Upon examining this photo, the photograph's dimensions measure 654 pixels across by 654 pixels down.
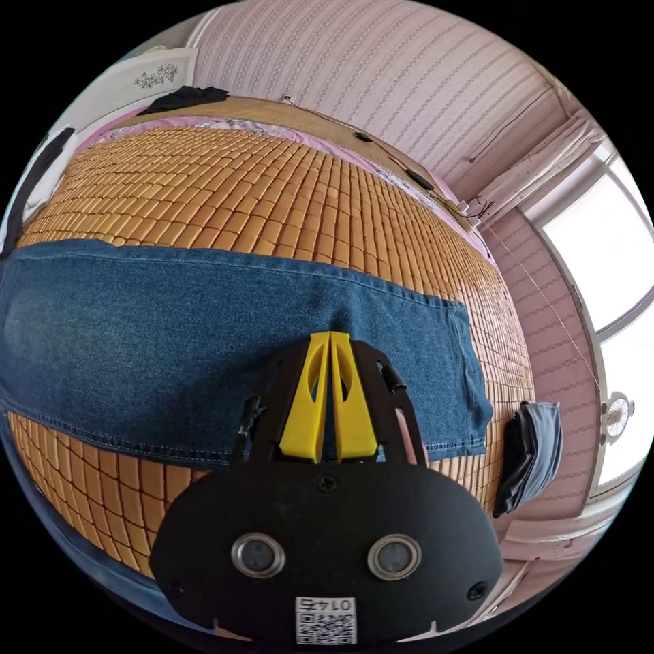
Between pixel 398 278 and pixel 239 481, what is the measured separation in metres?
0.297

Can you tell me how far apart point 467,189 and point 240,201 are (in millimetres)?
1958

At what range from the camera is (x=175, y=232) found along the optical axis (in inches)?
6.43

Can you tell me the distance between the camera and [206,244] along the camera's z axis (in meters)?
0.174

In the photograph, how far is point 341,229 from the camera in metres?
0.265

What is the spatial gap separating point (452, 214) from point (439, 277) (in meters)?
0.662

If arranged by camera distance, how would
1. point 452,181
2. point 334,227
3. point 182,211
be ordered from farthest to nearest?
1. point 452,181
2. point 334,227
3. point 182,211

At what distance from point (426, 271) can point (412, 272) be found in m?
0.050

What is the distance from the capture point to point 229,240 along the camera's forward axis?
7.36 inches

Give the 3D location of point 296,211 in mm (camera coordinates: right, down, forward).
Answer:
(-44, -177, 244)

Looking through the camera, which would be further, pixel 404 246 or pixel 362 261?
pixel 404 246

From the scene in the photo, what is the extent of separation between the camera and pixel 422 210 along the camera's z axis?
0.469 metres

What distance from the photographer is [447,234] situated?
1.602 feet

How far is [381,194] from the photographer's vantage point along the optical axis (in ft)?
1.301

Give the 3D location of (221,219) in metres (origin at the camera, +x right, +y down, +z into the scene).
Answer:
(-0.132, -0.141, 0.193)

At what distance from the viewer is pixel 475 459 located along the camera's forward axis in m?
0.210

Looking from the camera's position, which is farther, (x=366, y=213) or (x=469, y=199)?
(x=469, y=199)

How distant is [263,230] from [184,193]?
14.9cm

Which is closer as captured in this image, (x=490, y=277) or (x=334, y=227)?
(x=334, y=227)

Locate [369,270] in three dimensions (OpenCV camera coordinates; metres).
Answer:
(0.060, -0.086, 0.253)

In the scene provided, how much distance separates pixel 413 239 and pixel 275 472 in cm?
44.1

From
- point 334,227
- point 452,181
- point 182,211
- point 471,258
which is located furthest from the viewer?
point 452,181

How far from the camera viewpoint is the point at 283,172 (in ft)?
0.909
